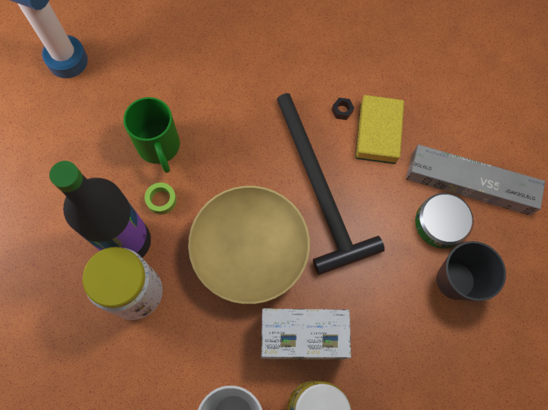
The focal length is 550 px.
The mug @ (x=150, y=125) and the bowl @ (x=249, y=244) are 10.4 inches apart.
The hammer @ (x=325, y=199) and the can @ (x=444, y=220) are 7.4 inches apart.
The spot at (x=408, y=318) and the spot at (x=125, y=232) are 17.5 inches apart.
The spot at (x=161, y=145) and the spot at (x=180, y=268) are 7.6 inches apart.
The spot at (x=340, y=99) and the spot at (x=109, y=60) are 16.1 inches apart.
The can @ (x=444, y=220) sits 34.0 inches from the camera.
The distance between the lens and the hammer @ (x=325, y=199) is 34.5 inches.
Between the bowl @ (x=249, y=244) and the spot at (x=125, y=232), the one closer to the camera is the spot at (x=125, y=232).
